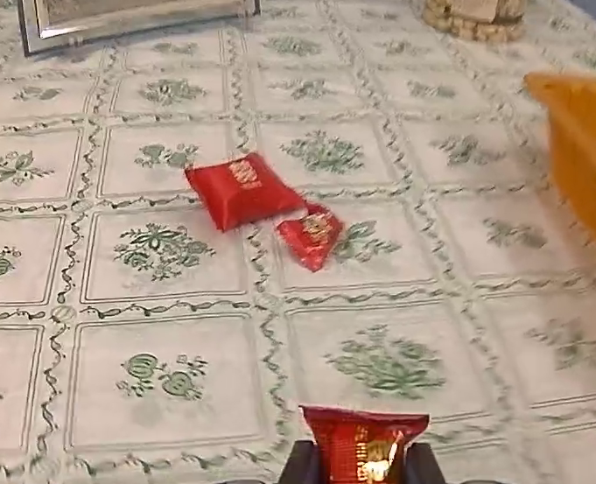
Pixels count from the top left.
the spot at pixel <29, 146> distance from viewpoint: 16in
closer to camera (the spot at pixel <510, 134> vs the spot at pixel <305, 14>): The spot at pixel <510, 134>
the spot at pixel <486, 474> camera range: 10in
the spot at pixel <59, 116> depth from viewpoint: 17in
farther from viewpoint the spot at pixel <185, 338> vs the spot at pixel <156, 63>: The spot at pixel <156, 63>
